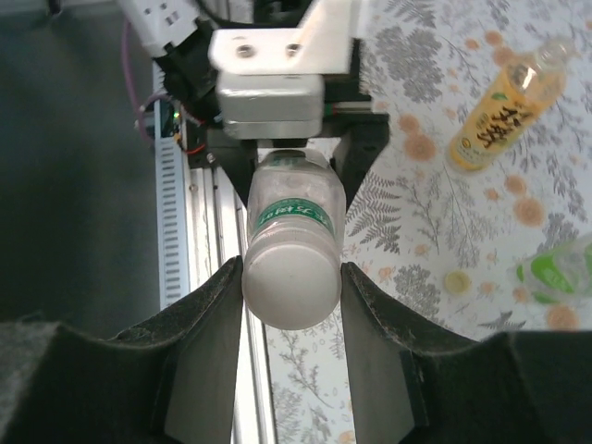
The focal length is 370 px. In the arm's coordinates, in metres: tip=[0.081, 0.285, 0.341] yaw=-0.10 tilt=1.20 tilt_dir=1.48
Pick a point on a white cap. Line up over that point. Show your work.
White cap: pixel (289, 296)
Going straight down, the gripper lands at: (293, 267)
Error right in the picture ≈ -0.001 m
Error up in the picture ≈ -0.012 m
Picture right, in the arm's axes = (cos(yaw), sin(yaw)) = (cos(-0.10), sin(-0.10)) = (0.995, -0.100)
Picture up, in the arm's axes = (-sin(yaw), cos(yaw)) = (0.100, 0.995)
Move = error right * picture right + error up * picture up = -0.001 * (0.995, -0.100) + (-0.012) * (0.100, 0.995) = (-0.002, -0.012) m
New position = tip + move = (0.081, 0.285) + (-0.002, -0.012) = (0.079, 0.273) m
Length of the move = sqrt((-0.002)^2 + (-0.012)^2) = 0.012 m
Lined up before moving (within 0.02 m)? 0.012 < 0.02, so yes
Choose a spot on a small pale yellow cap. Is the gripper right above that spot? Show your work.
Small pale yellow cap: pixel (455, 280)
Going straight down, the gripper lands at: (293, 267)
Error right in the picture ≈ 0.201 m
Error up in the picture ≈ 0.051 m, after correcting for the viewing angle (in raw pixels, the point is below the landing spot)
Picture right, in the arm's axes = (cos(yaw), sin(yaw)) = (cos(-0.10), sin(-0.10)) = (0.995, -0.100)
Picture up, in the arm's axes = (-sin(yaw), cos(yaw)) = (0.100, 0.995)
Move = error right * picture right + error up * picture up = 0.201 * (0.995, -0.100) + 0.051 * (0.100, 0.995) = (0.205, 0.031) m
New position = tip + move = (0.081, 0.285) + (0.205, 0.031) = (0.286, 0.316) m
Length of the move = sqrt(0.205^2 + 0.031^2) = 0.207 m
Lined up (within 0.02 m)? 0.207 >= 0.02, so no
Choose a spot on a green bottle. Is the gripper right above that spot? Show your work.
Green bottle: pixel (555, 272)
Going straight down, the gripper lands at: (293, 267)
Error right in the picture ≈ 0.271 m
Error up in the picture ≈ 0.044 m
Picture right, in the arm's axes = (cos(yaw), sin(yaw)) = (cos(-0.10), sin(-0.10)) = (0.995, -0.100)
Picture up, in the arm's axes = (-sin(yaw), cos(yaw)) = (0.100, 0.995)
Move = error right * picture right + error up * picture up = 0.271 * (0.995, -0.100) + 0.044 * (0.100, 0.995) = (0.274, 0.017) m
New position = tip + move = (0.081, 0.285) + (0.274, 0.017) = (0.355, 0.302) m
Length of the move = sqrt(0.274^2 + 0.017^2) = 0.275 m
Lined up (within 0.02 m)? 0.275 >= 0.02, so no
